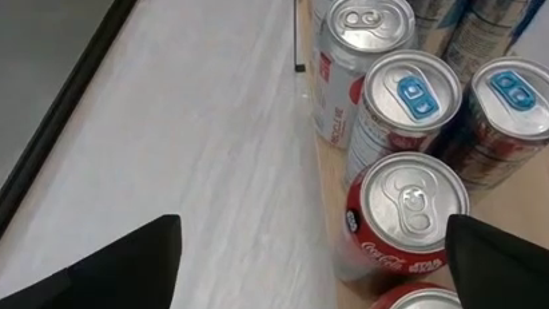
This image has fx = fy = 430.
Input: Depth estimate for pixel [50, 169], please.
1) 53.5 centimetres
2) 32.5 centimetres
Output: 1)
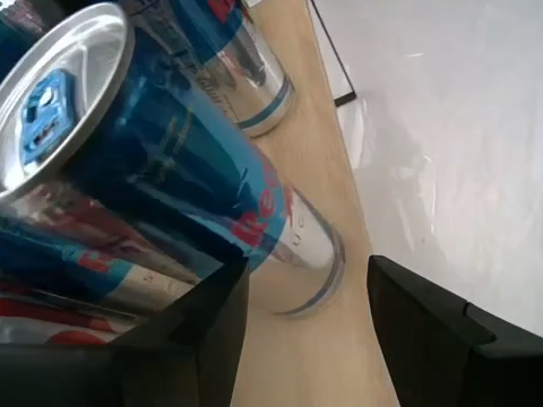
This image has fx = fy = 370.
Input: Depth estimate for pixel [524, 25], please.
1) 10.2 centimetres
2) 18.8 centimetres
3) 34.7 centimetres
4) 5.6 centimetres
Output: 3)
